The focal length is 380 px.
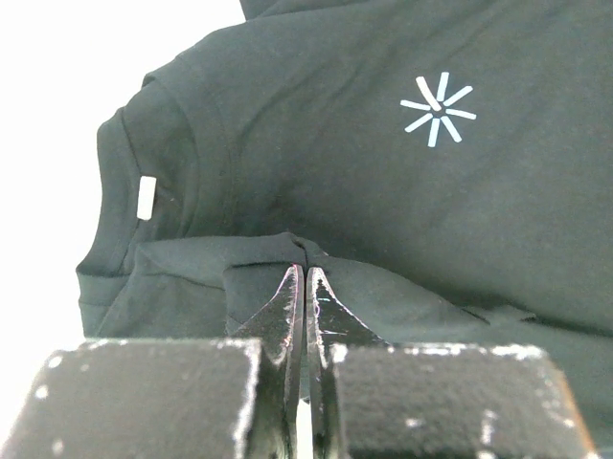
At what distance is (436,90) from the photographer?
10.33 inches

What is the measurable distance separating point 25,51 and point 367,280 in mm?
314

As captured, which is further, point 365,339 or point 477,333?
point 477,333

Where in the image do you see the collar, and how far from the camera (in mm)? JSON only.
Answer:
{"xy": [107, 215], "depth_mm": 274}

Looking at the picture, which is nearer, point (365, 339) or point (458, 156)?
point (365, 339)

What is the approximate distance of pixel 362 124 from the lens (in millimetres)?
265

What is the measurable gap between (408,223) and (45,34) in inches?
12.31

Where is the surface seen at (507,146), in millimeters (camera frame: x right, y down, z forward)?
(139, -58, 261)

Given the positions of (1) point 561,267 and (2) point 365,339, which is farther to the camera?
(1) point 561,267

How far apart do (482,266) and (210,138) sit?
216mm

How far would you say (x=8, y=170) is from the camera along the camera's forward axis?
11.31 inches

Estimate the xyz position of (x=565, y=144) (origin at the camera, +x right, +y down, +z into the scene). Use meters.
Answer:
(0.180, -0.060, 0.260)

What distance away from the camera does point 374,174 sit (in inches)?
10.46

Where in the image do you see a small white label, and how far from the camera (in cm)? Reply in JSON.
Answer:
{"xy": [146, 198], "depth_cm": 27.3}

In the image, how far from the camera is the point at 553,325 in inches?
10.41

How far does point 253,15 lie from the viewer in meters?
0.274

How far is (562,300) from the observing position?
0.865 ft

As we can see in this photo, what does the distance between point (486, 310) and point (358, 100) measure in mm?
176

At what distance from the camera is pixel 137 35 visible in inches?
10.96
